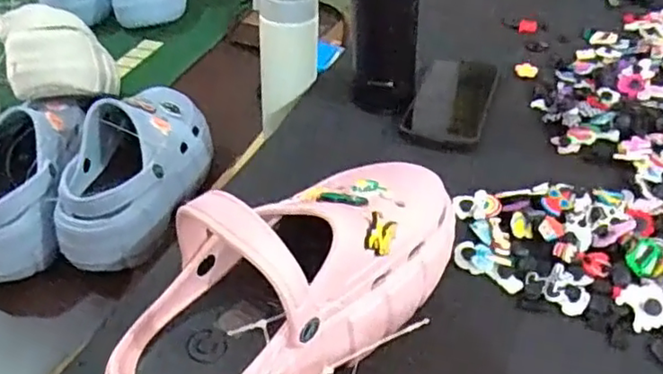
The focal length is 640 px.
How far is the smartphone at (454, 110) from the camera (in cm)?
66.9
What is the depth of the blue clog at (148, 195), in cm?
68.9
